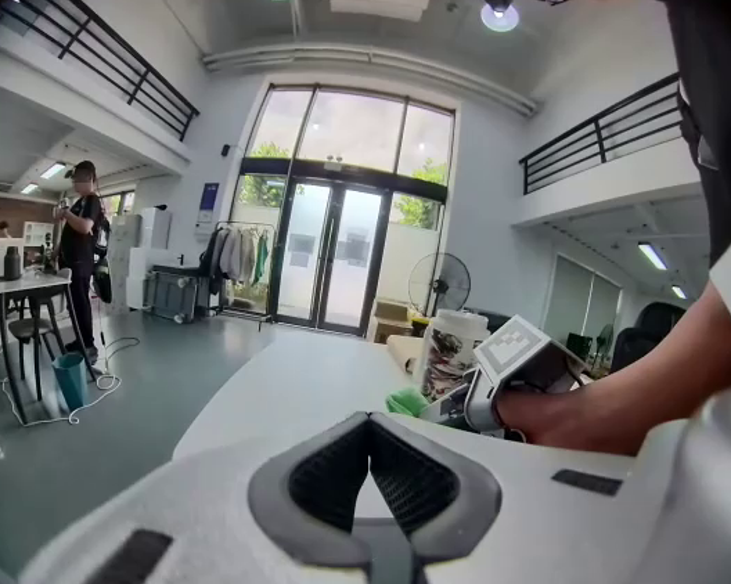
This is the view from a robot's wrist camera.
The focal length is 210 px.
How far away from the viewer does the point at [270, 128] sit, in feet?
10.5 ft
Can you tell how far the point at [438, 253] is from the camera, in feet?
9.5 ft
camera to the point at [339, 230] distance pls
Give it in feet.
11.1 ft
